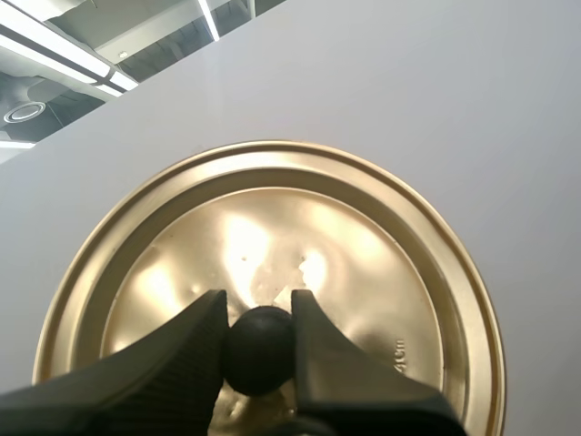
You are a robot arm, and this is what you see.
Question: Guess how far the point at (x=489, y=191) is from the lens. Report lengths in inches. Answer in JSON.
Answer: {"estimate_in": 8.2}

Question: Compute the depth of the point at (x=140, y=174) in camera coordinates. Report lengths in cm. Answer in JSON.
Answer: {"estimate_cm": 23.3}

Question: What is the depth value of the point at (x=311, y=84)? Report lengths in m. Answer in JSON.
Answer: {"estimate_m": 0.246}

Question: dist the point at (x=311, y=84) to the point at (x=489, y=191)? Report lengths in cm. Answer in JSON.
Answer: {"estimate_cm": 13.6}

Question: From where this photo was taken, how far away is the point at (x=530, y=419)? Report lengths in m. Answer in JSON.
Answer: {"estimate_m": 0.168}

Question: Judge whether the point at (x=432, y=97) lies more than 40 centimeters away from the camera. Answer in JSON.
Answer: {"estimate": false}

